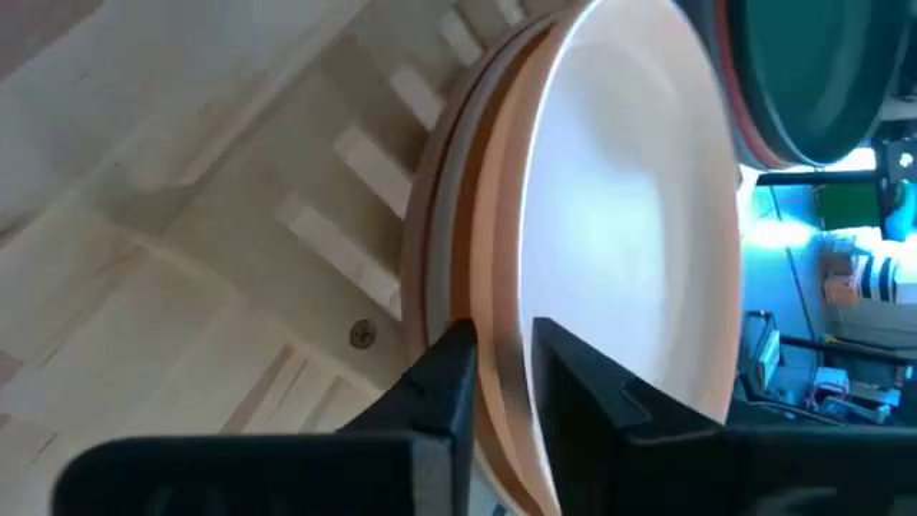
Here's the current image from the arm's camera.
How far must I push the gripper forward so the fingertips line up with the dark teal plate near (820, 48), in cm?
19.3
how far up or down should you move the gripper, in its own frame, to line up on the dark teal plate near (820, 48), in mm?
up: 76
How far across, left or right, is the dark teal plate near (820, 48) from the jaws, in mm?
right: 191
